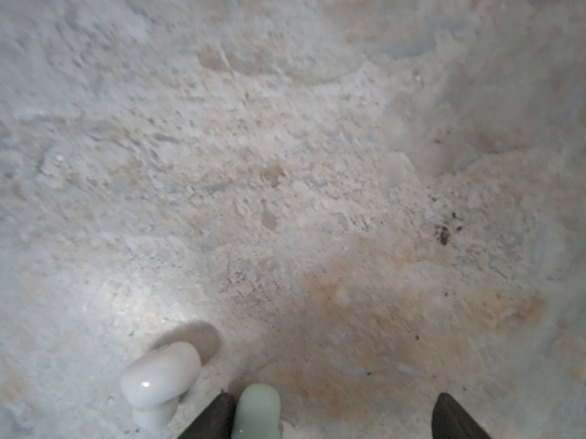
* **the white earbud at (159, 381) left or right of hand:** Left.
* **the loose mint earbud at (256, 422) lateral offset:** 0.9 inches left.
